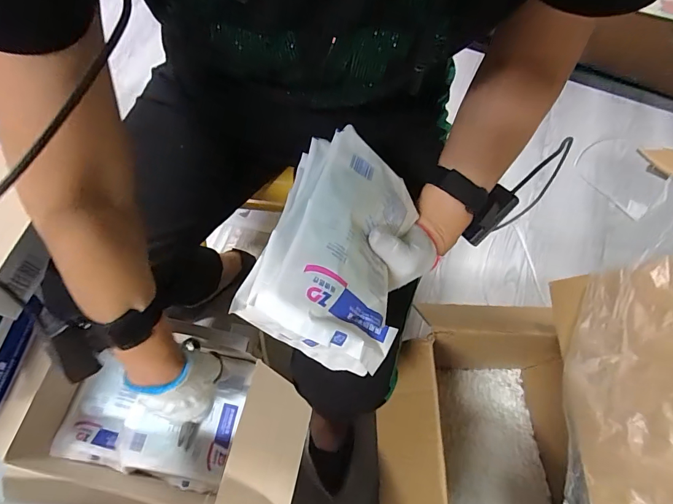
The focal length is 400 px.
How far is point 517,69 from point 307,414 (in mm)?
426

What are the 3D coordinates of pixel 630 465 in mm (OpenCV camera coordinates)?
(307, 223, 412)

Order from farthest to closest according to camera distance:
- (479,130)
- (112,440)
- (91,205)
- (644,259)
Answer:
(112,440) → (644,259) → (479,130) → (91,205)

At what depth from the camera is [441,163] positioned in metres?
0.412

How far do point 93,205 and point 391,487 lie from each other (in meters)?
0.524

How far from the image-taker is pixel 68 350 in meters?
0.352

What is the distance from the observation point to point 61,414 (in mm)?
580

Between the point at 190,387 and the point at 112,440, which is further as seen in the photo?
the point at 112,440

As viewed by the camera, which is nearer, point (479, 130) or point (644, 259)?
point (479, 130)

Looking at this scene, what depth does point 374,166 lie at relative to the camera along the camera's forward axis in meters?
0.352

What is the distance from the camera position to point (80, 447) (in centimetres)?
58.5

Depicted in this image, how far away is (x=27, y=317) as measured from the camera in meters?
0.590

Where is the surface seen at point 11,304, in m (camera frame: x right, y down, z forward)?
(-0.457, 0.074, 0.556)

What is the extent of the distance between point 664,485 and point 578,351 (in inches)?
5.59

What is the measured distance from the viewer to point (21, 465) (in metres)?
0.501

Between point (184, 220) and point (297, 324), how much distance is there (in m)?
0.308

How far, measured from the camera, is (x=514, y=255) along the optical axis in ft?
3.338

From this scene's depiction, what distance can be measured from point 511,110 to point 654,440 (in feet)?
1.187

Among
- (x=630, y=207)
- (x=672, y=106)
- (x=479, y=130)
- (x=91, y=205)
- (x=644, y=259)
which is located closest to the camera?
(x=91, y=205)

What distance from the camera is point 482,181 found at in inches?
15.82

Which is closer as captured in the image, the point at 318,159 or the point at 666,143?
the point at 318,159

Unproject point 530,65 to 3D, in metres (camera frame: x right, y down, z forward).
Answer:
(0.170, -0.163, 0.346)

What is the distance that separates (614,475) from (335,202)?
0.423m
